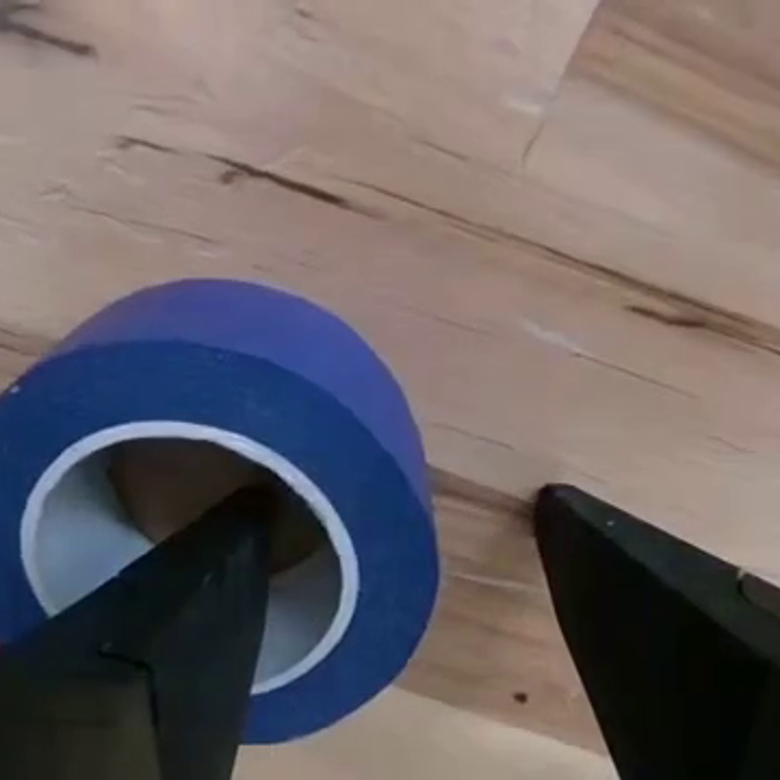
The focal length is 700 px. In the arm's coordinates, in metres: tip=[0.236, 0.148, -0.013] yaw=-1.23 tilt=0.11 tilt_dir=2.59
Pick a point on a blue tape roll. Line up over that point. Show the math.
Blue tape roll: at (196, 488)
Going straight down, the gripper lands at: (419, 508)
Gap right in the picture ≈ -0.035 m
Gap up in the picture ≈ 0.004 m
Picture right, in the arm's axes = (cos(yaw), sin(yaw)) = (cos(-1.23), sin(-1.23)) = (0.334, -0.942)
Picture up, in the arm's axes = (-sin(yaw), cos(yaw)) = (0.942, 0.334)
Move = gap right × picture right + gap up × picture up = -0.035 × (0.334, -0.942) + 0.004 × (0.942, 0.334) = (-0.008, 0.034) m
New position = tip + move = (0.236, 0.148) + (-0.008, 0.034) = (0.228, 0.182) m
Distance to move = √((-0.008)² + 0.034²) = 0.035 m
Lined up already (within 0.02 m)? 0.035 ≥ 0.02, so no
